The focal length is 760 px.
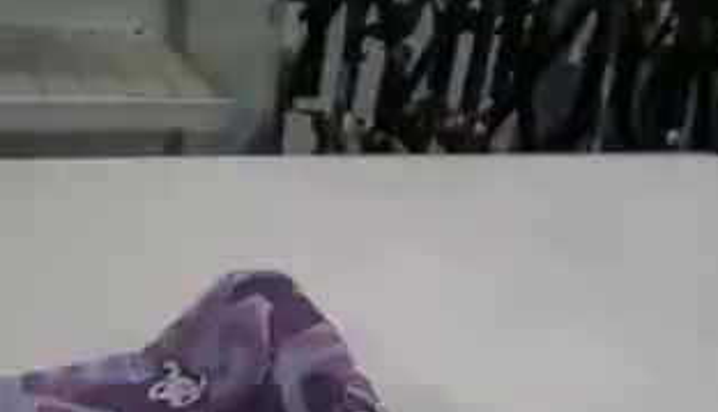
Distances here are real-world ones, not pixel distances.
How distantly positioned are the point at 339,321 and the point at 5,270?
19.1 centimetres

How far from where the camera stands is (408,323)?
43.4 cm

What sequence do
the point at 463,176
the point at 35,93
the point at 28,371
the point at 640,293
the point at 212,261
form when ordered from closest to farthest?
the point at 28,371 → the point at 212,261 → the point at 640,293 → the point at 463,176 → the point at 35,93

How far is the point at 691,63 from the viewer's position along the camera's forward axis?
1512mm

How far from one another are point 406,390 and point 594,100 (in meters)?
1.23

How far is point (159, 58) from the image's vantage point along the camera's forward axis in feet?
3.90

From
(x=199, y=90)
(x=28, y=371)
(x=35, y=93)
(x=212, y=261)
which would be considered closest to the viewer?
(x=28, y=371)

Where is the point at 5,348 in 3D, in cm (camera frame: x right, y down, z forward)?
(-17.0, 6.8, 34.6)

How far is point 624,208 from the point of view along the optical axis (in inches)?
27.28

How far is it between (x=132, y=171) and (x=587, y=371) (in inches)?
14.28

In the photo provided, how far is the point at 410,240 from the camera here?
1.800 feet

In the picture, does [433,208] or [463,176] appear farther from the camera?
[463,176]

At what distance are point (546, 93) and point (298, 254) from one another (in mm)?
1297

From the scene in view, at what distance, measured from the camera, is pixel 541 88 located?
5.486ft

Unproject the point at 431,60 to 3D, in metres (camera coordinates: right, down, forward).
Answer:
(0.115, -0.234, 1.303)

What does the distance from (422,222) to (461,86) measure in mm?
846

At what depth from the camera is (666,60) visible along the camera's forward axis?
1512 mm

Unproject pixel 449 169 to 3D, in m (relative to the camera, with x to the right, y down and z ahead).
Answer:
(0.081, -0.032, 0.716)

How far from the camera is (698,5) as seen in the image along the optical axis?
4.822 ft

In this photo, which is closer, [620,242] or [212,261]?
[212,261]

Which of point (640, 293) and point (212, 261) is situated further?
point (640, 293)

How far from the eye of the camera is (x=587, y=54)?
5.053 ft

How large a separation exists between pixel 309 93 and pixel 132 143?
32.1 cm
